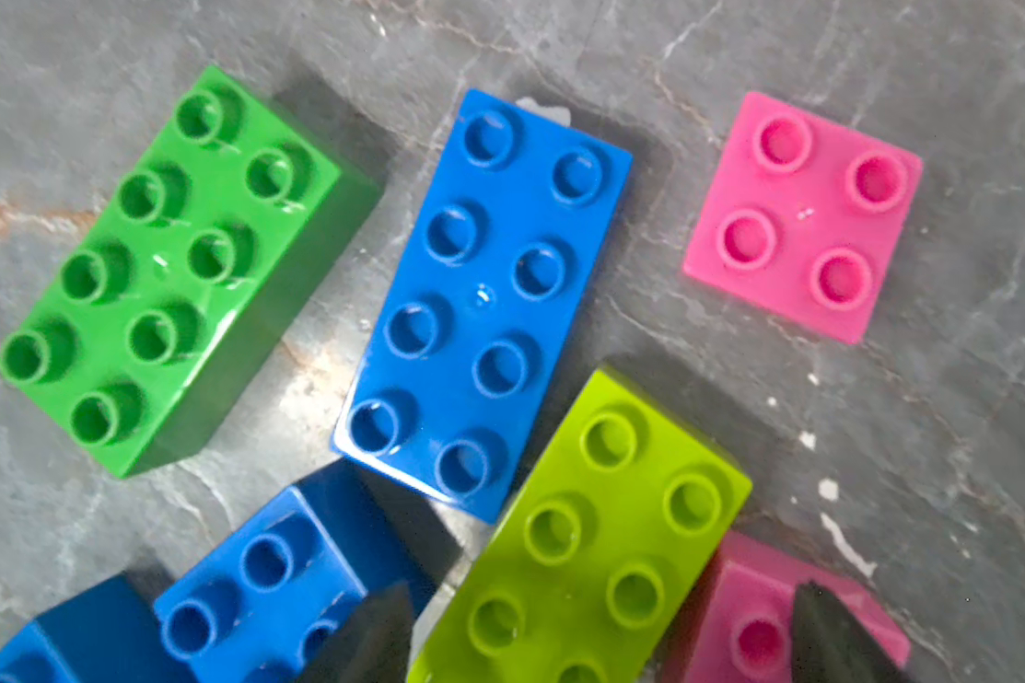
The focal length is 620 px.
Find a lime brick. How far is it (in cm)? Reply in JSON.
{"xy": [570, 555], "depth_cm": 10.1}
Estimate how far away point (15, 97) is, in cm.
13.3
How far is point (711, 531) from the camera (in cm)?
10.3
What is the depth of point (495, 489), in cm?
10.6
